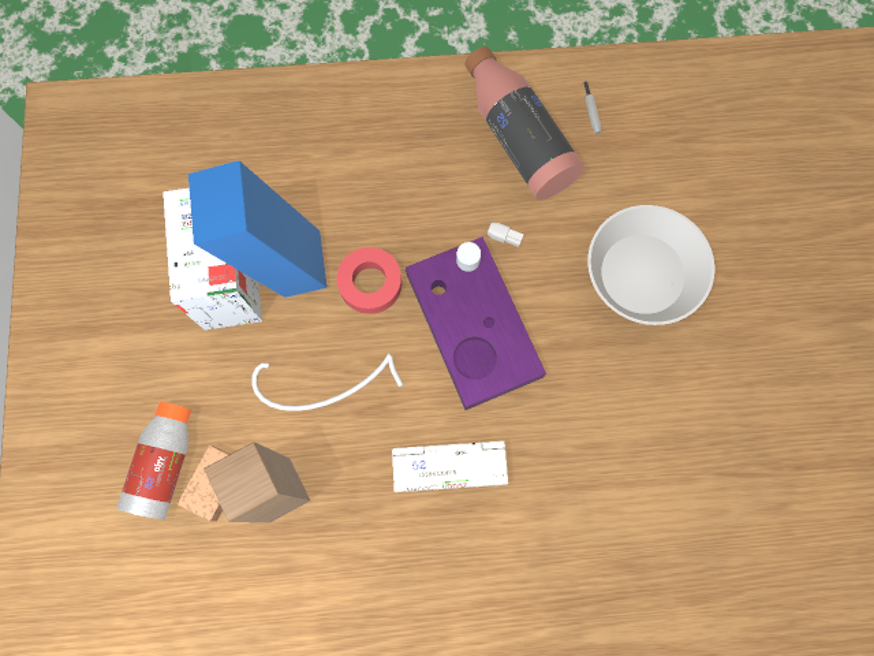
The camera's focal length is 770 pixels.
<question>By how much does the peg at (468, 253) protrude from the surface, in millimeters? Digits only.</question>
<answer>19</answer>
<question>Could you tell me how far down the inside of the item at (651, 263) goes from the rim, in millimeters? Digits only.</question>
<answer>30</answer>
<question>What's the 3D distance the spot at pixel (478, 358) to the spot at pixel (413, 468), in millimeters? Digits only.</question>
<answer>120</answer>
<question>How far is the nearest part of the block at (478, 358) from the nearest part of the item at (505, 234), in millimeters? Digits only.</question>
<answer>10</answer>
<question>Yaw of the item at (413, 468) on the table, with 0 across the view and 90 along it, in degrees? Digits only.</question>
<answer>4</answer>
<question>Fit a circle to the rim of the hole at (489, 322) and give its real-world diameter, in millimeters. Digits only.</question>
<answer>11</answer>
